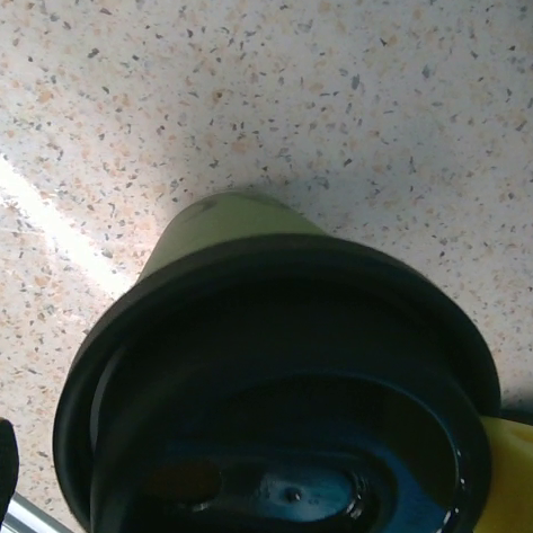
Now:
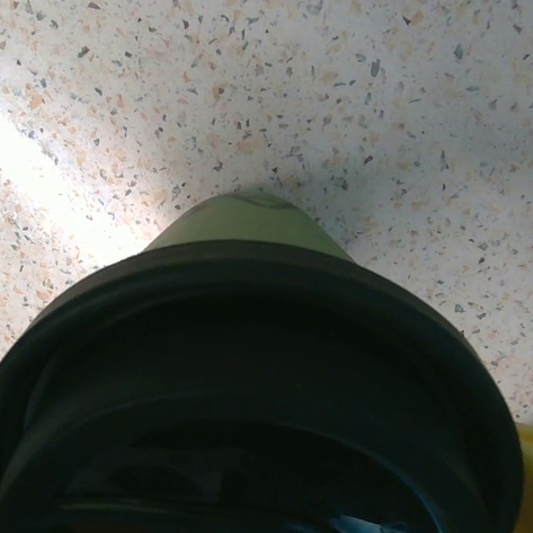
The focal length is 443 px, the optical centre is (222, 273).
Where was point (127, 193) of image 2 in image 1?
[128, 185]
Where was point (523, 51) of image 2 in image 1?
[478, 74]
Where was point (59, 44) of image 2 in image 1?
[70, 44]
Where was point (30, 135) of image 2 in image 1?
[38, 128]
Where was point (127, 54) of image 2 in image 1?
[135, 57]
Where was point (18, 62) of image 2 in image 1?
[30, 59]
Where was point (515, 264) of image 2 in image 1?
[470, 258]
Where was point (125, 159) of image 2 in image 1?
[128, 154]
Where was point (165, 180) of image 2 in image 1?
[164, 175]
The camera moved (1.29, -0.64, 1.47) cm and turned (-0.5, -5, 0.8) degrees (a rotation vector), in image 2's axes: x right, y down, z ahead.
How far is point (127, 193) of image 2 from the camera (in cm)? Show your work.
Same point in image 1: (128, 185)
Lens distortion: small
Corrected for the turn = (128, 185) rotated by (0.5, 5, -0.8) degrees = (166, 183)
Parallax in x = 166 - 127 = 39 px
Pixels from centre = 166 - 222 = -56 px
Depth = (focal length * move right - pixels from centre * move ahead) / parallax = (443 * 1.29 - (-56) * 1.47) / 39 = (571.47 - (-82.32)) / 39 = 653.79 / 39 = 16.8 cm
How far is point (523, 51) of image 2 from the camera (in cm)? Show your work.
Same point in image 1: (478, 74)
Lens distortion: small
Corrected for the turn = (478, 74) rotated by (0.5, 5, -0.8) degrees = (531, 54)
Parallax in x = 531 - 523 = 8 px, too small to triangulate
Depth by eye ≈ 13.9 cm
